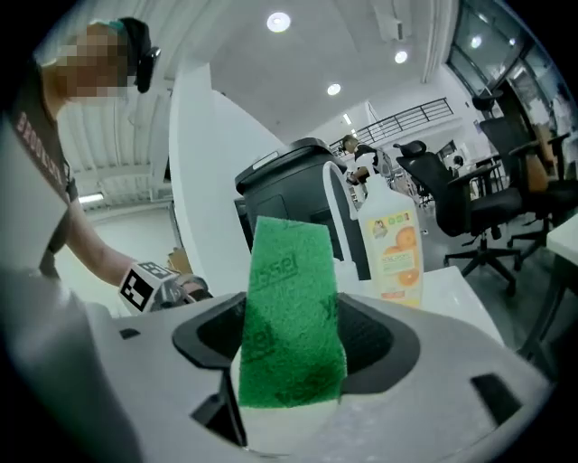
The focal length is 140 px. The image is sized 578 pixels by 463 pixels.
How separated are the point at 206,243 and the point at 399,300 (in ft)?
2.05

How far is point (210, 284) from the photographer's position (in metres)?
0.47

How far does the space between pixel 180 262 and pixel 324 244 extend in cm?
165.0

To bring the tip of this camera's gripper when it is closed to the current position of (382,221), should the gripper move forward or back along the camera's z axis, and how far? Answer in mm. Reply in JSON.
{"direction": "forward", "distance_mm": 84}

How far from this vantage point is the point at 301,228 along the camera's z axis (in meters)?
0.10

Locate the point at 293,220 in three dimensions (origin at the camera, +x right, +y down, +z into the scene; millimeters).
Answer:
(18, -30, 579)

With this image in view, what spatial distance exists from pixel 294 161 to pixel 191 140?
52.4 cm

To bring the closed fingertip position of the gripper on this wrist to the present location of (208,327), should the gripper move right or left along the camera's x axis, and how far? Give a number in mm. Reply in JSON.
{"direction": "left", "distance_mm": 32}

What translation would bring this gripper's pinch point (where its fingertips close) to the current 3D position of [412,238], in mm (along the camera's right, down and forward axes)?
(199, -36, 64)

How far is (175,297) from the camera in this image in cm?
16.6

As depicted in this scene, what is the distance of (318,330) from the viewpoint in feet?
0.25

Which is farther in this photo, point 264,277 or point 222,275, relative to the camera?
point 222,275

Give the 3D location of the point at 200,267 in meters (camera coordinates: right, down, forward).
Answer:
(-0.349, 0.157, 0.469)

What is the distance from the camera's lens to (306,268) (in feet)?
0.31

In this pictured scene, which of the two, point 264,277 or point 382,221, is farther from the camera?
point 382,221

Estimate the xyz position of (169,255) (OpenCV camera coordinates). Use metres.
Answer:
(-1.254, 0.294, 1.131)

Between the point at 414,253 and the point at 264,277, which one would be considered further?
the point at 414,253

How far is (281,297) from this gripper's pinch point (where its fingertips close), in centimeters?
2.4

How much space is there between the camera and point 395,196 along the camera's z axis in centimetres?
18.2

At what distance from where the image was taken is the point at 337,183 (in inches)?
20.72

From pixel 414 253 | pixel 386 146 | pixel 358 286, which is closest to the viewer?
pixel 414 253

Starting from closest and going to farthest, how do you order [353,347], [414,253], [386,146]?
[353,347] < [414,253] < [386,146]

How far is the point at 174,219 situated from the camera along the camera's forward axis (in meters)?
1.95

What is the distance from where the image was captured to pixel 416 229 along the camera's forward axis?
0.17 metres

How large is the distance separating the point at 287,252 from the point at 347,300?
0.05 meters

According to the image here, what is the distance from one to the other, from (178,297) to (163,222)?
3.52 m

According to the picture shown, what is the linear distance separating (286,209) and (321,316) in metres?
0.53
